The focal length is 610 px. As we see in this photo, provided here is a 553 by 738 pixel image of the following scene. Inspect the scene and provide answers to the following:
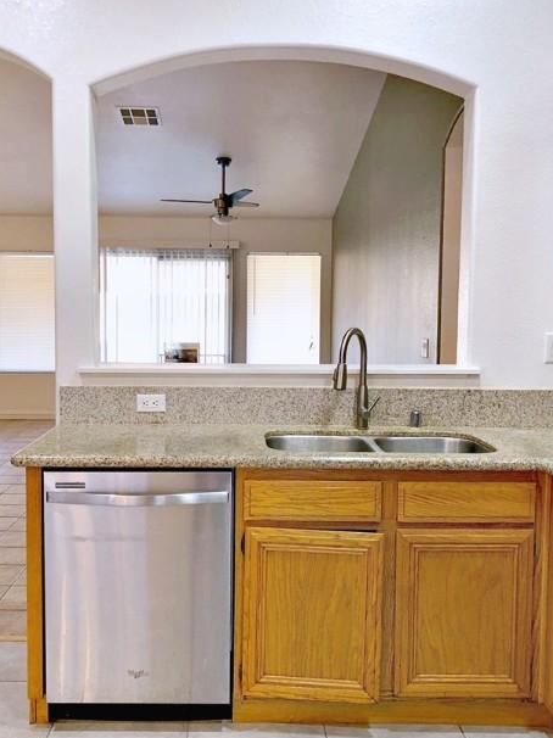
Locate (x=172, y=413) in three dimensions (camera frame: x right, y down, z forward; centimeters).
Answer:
(-42, 18, 243)

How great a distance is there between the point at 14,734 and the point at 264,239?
6819mm

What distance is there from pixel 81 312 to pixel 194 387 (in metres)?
0.54

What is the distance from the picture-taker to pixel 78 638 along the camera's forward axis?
6.28 ft

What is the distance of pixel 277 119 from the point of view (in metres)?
5.27

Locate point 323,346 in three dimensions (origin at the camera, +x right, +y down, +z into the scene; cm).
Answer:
(62, -30, 819)

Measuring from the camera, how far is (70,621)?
1.91 m

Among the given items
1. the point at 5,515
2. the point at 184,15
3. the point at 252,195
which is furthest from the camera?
the point at 252,195

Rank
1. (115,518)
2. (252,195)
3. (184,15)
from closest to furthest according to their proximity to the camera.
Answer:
(115,518) < (184,15) < (252,195)

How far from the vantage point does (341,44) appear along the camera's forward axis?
2377 millimetres

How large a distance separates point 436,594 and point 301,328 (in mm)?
6342

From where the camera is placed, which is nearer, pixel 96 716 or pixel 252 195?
pixel 96 716

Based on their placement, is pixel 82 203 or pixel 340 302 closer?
pixel 82 203

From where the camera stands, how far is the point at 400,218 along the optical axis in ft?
13.6

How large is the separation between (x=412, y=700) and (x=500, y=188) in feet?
6.18

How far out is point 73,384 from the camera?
2400 mm

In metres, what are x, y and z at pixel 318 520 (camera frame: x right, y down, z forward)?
(0.13, 0.47, 1.93)

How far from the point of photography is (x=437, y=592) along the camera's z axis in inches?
76.9

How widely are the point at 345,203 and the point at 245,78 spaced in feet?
8.84

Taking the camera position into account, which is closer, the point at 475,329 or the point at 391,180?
the point at 475,329

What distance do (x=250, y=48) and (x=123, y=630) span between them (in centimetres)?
215

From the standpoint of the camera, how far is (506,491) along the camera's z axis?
6.43 ft

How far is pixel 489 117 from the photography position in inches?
95.4
